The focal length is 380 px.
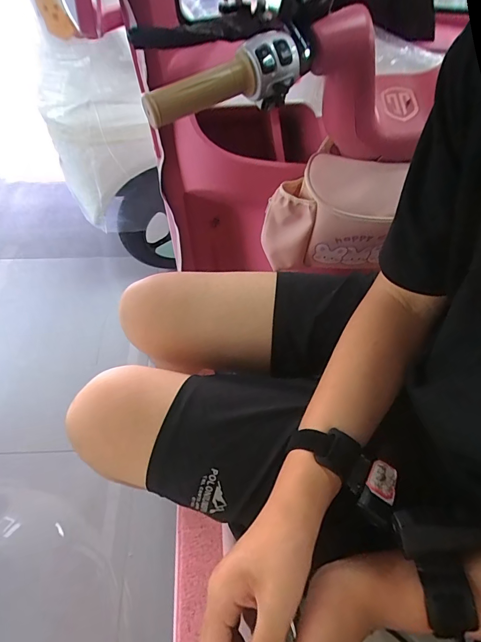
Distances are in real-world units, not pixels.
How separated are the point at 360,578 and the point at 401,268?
0.929 ft

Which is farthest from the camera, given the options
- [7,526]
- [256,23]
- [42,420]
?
[7,526]

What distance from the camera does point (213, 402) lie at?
40.7 cm

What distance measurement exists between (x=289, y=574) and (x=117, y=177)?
1111 millimetres

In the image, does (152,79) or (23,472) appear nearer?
(152,79)

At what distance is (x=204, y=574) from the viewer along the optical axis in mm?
749

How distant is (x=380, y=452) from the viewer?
14.63 inches

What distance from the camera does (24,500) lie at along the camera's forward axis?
1.56 metres

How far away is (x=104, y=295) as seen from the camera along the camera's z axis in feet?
4.70

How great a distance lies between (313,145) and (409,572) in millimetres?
727

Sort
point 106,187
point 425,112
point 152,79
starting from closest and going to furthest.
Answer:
1. point 425,112
2. point 152,79
3. point 106,187

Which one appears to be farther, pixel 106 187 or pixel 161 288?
pixel 106 187

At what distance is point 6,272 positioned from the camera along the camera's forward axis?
144.9 centimetres

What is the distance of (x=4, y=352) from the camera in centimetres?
127.6

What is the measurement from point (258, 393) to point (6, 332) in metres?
1.21

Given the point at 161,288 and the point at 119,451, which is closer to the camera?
the point at 119,451

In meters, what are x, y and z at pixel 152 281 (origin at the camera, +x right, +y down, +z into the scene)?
(-0.117, -0.053, 0.498)

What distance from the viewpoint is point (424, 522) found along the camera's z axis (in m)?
0.31

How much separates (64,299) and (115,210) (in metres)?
0.43

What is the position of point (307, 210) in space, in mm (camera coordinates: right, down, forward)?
(117, -193, 655)

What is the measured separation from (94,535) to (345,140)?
1888 millimetres

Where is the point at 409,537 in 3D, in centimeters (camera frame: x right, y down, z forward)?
(13.9, 17.8, 30.9)

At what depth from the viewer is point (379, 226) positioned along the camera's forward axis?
653 mm
